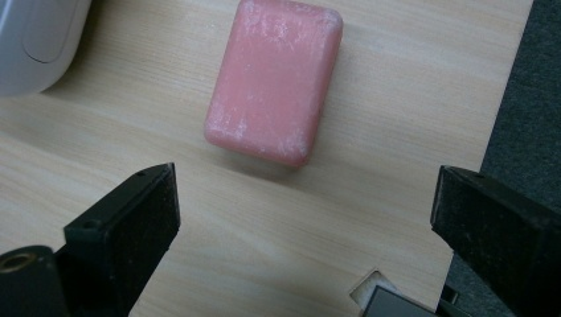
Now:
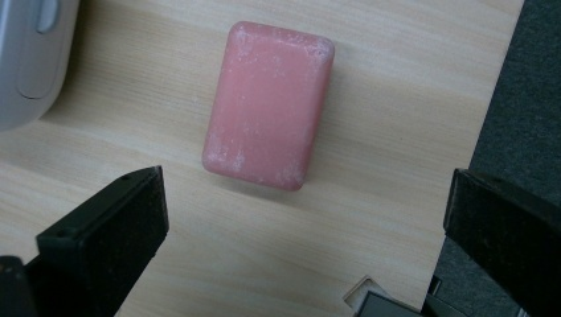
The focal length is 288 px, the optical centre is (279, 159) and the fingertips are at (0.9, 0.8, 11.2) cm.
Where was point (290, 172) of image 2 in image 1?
[293, 141]
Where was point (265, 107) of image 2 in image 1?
[270, 75]
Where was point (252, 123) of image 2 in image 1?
[256, 91]
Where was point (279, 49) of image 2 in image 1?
[287, 18]
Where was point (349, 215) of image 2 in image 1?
[357, 200]
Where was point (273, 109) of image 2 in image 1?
[278, 77]
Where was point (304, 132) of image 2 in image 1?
[310, 101]
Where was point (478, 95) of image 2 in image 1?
[493, 77]
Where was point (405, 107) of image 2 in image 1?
[416, 88]
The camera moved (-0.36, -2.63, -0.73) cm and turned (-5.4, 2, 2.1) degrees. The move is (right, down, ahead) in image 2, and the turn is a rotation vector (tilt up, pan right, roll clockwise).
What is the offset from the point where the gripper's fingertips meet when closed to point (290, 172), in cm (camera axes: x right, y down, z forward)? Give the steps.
Match in image 1: (293, 141)
Lens distortion: small
Corrected for the turn = (293, 141) rotated by (5.4, -2, -2.1) degrees = (282, 113)
Parallax in y = 113 - 172 = -59 px
Pixels from centre = 113 - 159 = -46 px
Depth = (focal length * move down - pixels from centre * move ahead) / parallax = (288 * (-2.63) - (-46) * (-0.73)) / (-59) = (-757.44 - 33.58) / (-59) = -791.02 / (-59) = 13.4 cm
Right of the camera = (x - centre x) * depth / focal length = (290 - 279) * 13.4 / 288 = 0.5 cm
Down from the camera = (y - centre y) * depth / focal length = (172 - 159) * 13.4 / 288 = 0.6 cm
From the fingertips = (right, down, depth) - fingertips = (0.5, 0.6, 13.4) - (0.9, 0.8, 11.2) = (-0.4, -0.2, 2.2) cm
Would the fingertips close on that exact spot? no
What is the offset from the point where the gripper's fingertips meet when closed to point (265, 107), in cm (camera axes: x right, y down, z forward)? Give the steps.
Match in image 1: (270, 75)
Lens distortion: small
Corrected for the turn = (270, 75) rotated by (5.4, -2, -2.1) degrees = (256, 45)
Parallax in y = 45 - 107 = -62 px
Pixels from centre = 45 - 159 = -114 px
Depth = (focal length * move down - pixels from centre * move ahead) / parallax = (288 * (-2.63) - (-114) * (-0.73)) / (-62) = (-757.44 - 83.22) / (-62) = -840.66 / (-62) = 13.6 cm
Right of the camera = (x - centre x) * depth / focal length = (265 - 279) * 13.6 / 288 = -0.7 cm
Down from the camera = (y - centre y) * depth / focal length = (107 - 159) * 13.6 / 288 = -2.5 cm
From the fingertips = (right, down, depth) - fingertips = (-0.7, -2.5, 13.6) - (0.9, 0.8, 11.2) = (-1.6, -3.3, 2.4) cm
Would the fingertips close on that exact spot? no
